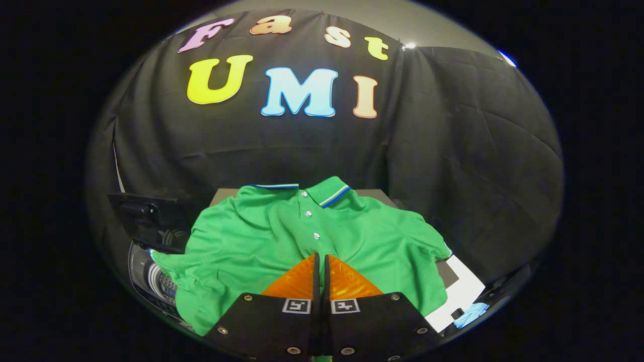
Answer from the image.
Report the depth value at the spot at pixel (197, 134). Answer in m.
0.543

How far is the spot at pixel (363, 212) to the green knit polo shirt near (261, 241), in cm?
16.9

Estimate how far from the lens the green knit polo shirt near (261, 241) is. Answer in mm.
192

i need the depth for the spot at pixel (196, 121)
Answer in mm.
512

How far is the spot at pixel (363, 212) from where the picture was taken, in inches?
10.7

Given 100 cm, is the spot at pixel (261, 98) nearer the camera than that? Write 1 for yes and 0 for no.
1

